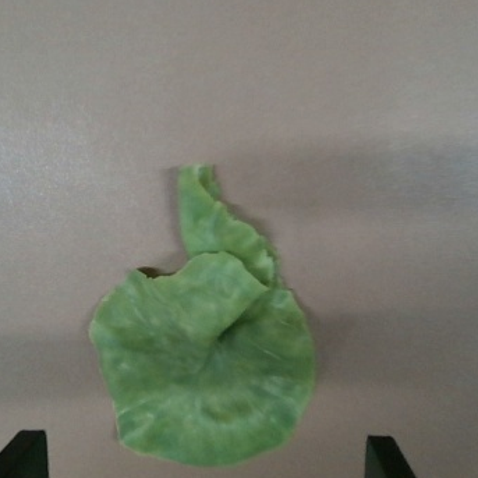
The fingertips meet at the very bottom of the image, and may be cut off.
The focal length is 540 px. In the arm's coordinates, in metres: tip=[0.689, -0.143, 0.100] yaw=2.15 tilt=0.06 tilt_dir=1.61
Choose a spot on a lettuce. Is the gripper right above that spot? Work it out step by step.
Lettuce: pixel (201, 383)
Going straight down, the gripper lands at: (210, 361)
Offset right in the picture ≈ -0.005 m
Offset up in the picture ≈ -0.011 m
Picture right, in the arm's axes = (cos(yaw), sin(yaw)) = (cos(2.15), sin(2.15)) = (-0.547, 0.837)
Picture up, in the arm's axes = (-sin(yaw), cos(yaw)) = (-0.837, -0.547)
Move = offset right × picture right + offset up × picture up = -0.005 × (-0.547, 0.837) + (-0.011) × (-0.837, -0.547) = (0.012, 0.002) m
Goal = tip + move = (0.689, -0.143) + (0.012, 0.002) = (0.701, -0.141) m
Length of the move = √(0.012² + 0.002²) = 0.012 m
Lined up (within 0.02 m)? 0.012 < 0.02, so yes
